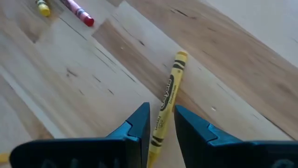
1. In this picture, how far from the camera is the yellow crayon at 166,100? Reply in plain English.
I'd say 116 mm.
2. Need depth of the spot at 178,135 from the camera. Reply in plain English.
That's 95 mm.
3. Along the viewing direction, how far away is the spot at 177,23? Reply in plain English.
Somewhere near 127 mm.
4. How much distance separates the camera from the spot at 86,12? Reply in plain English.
Looks like 139 mm.
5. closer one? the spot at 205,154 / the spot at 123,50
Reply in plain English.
The spot at 205,154 is in front.
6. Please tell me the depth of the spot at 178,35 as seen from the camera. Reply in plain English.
126 mm from the camera.
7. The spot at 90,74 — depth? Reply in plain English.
Around 132 mm.
